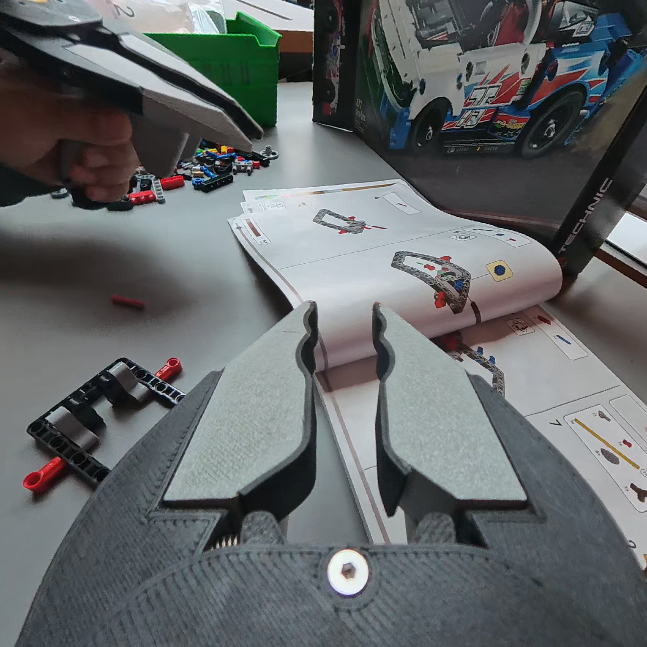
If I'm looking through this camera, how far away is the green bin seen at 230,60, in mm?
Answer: About 449 millimeters.
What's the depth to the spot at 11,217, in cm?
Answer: Close to 32.7 centimeters.
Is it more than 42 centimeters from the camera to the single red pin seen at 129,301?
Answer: No
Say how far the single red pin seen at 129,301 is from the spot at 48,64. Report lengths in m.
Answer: approx 0.132 meters
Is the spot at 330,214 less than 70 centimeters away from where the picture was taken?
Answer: Yes
